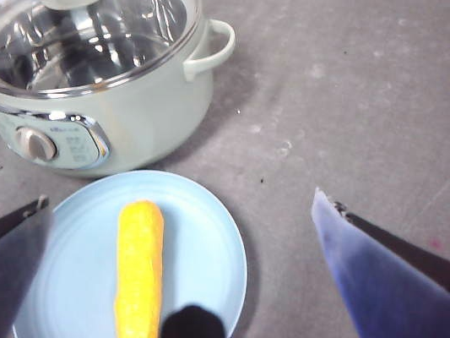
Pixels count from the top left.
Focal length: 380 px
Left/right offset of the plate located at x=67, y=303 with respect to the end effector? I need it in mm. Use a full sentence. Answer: With respect to the gripper tips, the lateral displacement of the plate located at x=67, y=303 is 102 mm left.
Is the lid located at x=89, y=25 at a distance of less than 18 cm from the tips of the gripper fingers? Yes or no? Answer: no
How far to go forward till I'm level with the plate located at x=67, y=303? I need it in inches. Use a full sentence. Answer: Projected onto the approach axis, the distance from the fingertips to the plate located at x=67, y=303 comes to 5.5 in.
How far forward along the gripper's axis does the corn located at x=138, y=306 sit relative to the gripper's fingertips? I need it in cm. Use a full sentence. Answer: Along where the gripper points, the separation between its tips and the corn located at x=138, y=306 is 11.1 cm.
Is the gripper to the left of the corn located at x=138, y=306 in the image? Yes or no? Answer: no
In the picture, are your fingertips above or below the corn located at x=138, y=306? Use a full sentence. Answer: In the picture, the fingertips are above the corn located at x=138, y=306.
